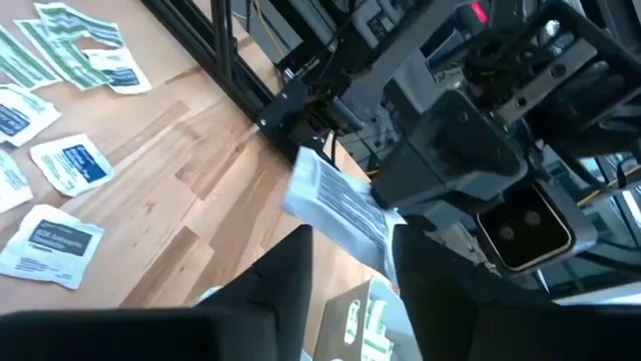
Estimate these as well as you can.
1. wrist camera: gripper needs up or down to point at the green-white strip packet at 61,53? Reply in plain English.
Shift up, then it points at the green-white strip packet at 61,53.
2. Is the green-white strip packet at 61,53 rightward of where the gripper currently is? Write 1 for yes and 0 for no.
0
3. Would a move to the left bring the gripper in line with the small white packet at 50,250? Write 1 for yes and 0 for no.
1
4. Given the gripper's current pointing direction, how far ahead of the fingertips is the green-white strip packet at 61,53 in cm? Reply in plain English.
The green-white strip packet at 61,53: 24 centimetres.
